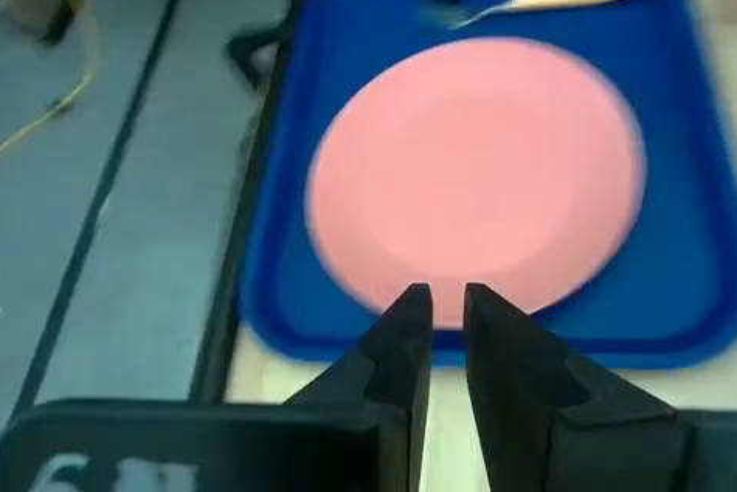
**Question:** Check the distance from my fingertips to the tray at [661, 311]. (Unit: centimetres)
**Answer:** 27.2 centimetres.

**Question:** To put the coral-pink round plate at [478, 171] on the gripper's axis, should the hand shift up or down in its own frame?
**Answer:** Down.

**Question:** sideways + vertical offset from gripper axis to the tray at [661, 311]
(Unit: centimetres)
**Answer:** 16.0 centimetres right, then 11.2 centimetres down.

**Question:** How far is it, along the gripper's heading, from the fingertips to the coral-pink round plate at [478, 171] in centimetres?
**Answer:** 29.9 centimetres.

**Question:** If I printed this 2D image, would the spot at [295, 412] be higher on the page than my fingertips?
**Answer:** No.

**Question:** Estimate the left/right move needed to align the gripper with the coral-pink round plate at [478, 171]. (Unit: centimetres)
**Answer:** 5.3 centimetres right.

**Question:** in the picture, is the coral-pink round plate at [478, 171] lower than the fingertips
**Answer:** No.

